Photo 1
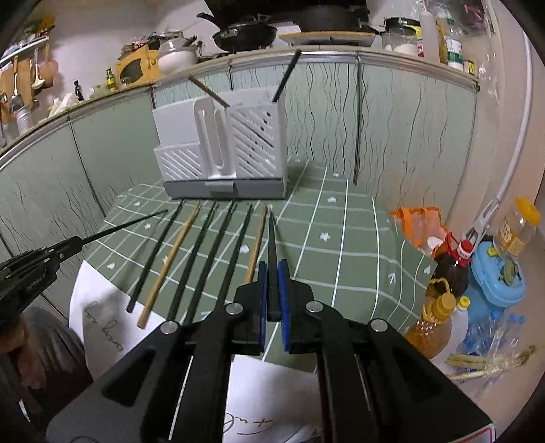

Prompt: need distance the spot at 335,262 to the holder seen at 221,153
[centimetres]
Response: 23.9

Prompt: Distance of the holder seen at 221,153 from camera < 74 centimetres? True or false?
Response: True

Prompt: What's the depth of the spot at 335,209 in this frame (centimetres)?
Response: 32.7

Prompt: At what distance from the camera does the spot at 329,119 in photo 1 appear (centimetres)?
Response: 62.1

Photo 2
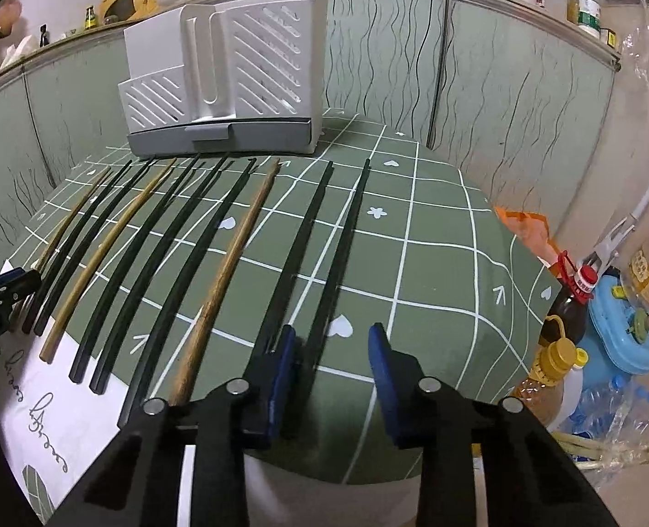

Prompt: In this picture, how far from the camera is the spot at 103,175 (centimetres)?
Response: 27.1

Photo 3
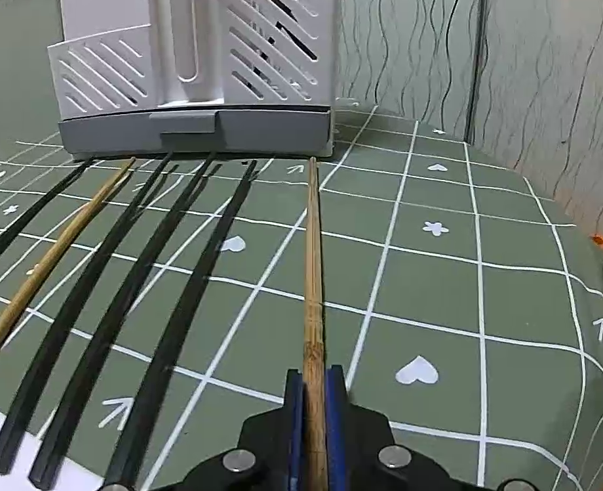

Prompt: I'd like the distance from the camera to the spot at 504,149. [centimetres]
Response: 61.7

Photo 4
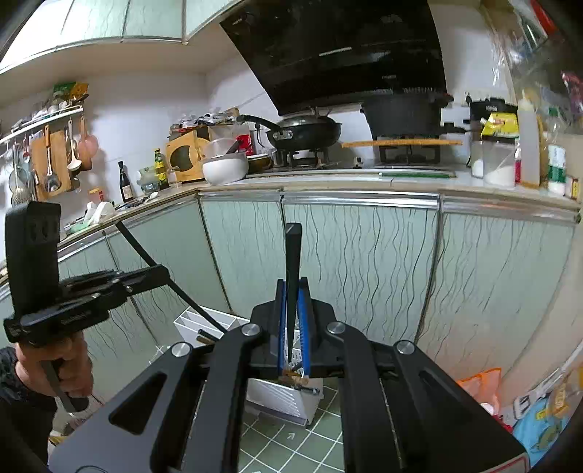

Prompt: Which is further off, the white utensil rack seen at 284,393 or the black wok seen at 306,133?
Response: black wok

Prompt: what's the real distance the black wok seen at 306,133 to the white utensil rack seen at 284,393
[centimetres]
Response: 78.8

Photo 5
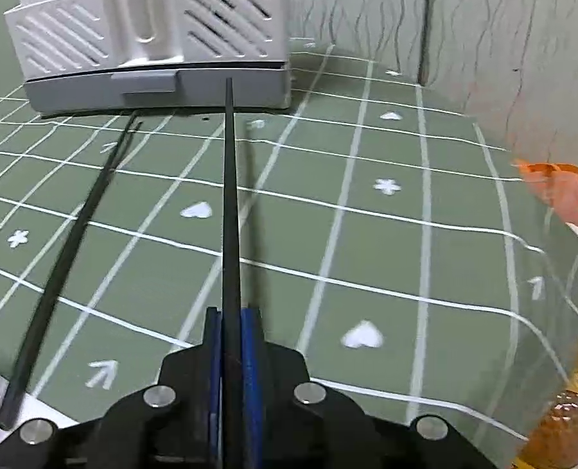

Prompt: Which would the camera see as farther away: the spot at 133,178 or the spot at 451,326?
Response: spot at 133,178

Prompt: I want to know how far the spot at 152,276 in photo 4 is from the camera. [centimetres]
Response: 16.3

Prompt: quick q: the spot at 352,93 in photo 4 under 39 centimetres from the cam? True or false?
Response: False

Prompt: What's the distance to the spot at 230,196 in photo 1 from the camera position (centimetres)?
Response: 36.0

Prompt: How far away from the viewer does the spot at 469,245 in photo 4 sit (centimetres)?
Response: 39.0

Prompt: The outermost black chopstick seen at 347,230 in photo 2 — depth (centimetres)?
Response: 18.7

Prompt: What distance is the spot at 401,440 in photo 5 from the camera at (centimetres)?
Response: 7.3

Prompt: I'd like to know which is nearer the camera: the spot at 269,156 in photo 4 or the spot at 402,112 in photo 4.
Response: spot at 402,112 in photo 4

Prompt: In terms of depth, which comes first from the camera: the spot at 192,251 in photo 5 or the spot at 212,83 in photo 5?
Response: spot at 192,251 in photo 5

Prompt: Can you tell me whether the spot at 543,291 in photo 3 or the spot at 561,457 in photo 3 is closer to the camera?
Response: spot at 561,457 in photo 3

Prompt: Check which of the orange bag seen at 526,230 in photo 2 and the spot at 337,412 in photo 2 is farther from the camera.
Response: orange bag seen at 526,230 in photo 2

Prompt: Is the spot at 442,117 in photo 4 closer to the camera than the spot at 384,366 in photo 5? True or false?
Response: False

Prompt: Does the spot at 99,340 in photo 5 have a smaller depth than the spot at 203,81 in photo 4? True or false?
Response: True

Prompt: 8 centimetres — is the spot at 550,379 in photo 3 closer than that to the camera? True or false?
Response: False

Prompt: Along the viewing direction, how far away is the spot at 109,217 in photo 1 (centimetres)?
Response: 36.1

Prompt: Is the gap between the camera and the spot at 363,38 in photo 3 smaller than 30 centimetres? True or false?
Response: False

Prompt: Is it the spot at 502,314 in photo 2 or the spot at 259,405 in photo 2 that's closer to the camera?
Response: spot at 259,405 in photo 2

